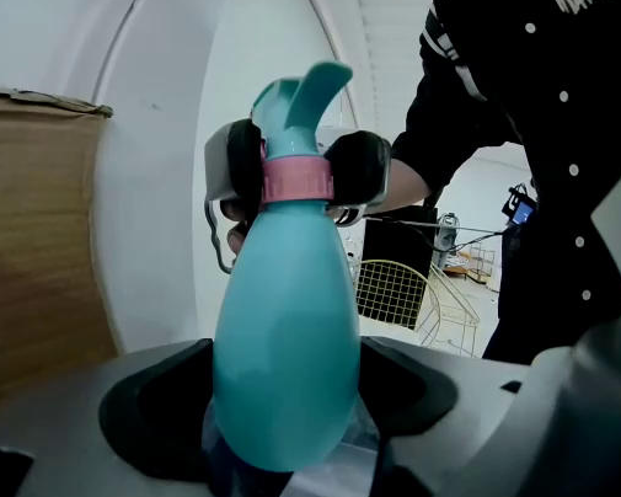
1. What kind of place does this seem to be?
It is an indoor space with white walls.
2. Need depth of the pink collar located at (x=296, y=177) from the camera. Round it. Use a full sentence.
Along the camera's viewing axis, the pink collar located at (x=296, y=177) is 6 cm out.
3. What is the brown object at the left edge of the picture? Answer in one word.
Box
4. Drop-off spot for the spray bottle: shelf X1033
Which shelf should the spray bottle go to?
Shelf X1033
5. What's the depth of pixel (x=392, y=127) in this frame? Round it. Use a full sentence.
Pixel (x=392, y=127) has a depth from the camera of 244 cm.
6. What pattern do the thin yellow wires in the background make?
A grid
